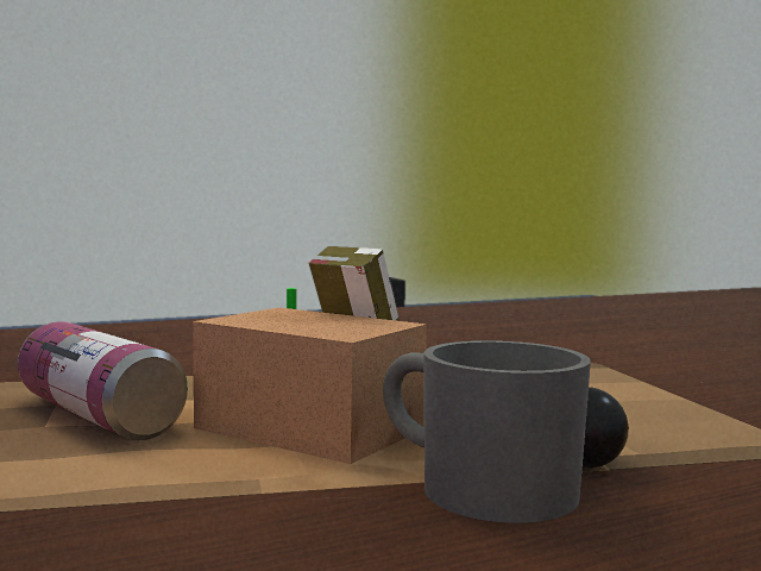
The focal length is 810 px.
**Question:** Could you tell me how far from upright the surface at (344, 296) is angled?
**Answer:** approximately 25 degrees

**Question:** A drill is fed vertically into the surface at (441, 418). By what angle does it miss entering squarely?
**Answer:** approximately 88 degrees

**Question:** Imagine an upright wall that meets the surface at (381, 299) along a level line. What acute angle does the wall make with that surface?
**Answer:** approximately 0 degrees

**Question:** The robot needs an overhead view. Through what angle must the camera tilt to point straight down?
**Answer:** approximately 84 degrees

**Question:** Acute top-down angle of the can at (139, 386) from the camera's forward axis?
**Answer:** approximately 44 degrees

